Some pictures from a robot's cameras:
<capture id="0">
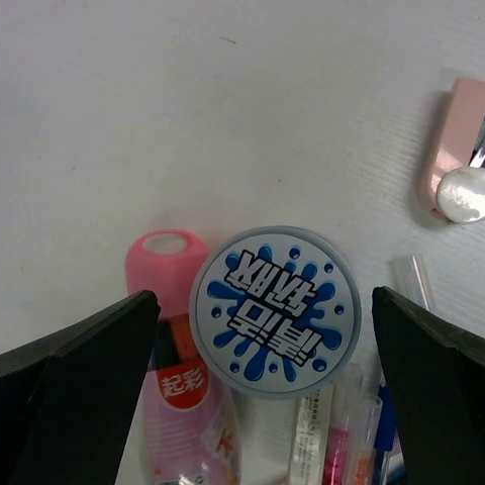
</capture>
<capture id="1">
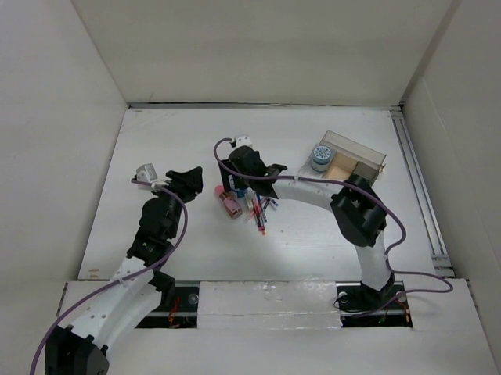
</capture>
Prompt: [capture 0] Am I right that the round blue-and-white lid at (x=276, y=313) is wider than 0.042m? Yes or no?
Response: Yes.

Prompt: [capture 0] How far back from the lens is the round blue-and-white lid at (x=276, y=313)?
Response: 0.143m.

